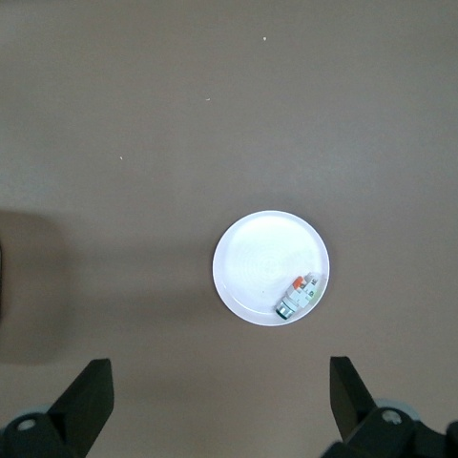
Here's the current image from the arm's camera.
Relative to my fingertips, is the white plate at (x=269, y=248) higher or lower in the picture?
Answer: higher
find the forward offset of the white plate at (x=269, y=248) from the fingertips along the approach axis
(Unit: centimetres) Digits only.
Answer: 43.3
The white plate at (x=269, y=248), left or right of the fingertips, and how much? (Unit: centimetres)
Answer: right: 5.4
